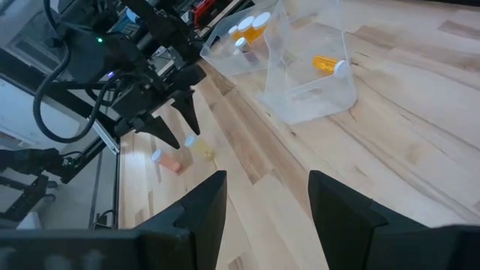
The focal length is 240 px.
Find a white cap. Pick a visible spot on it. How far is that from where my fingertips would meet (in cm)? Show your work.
Where the fingertips would meet: at (266, 177), depth ≈ 10.9 cm
White cap: at (245, 23), depth ≈ 55.8 cm
Ahead = object depth - fingertip depth = 55.8 - 10.9 = 44.9 cm
Right of the fingertips ≈ -0.5 cm
Down from the fingertips ≈ -28.1 cm
Total distance = √(ahead² + right² + down²) = √(44.9² + (-0.5)² + (-28.1)²) = 53.0 cm
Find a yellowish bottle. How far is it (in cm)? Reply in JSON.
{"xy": [196, 143], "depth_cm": 53.4}
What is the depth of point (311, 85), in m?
0.373
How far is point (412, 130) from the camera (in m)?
0.291
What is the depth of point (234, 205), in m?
0.384
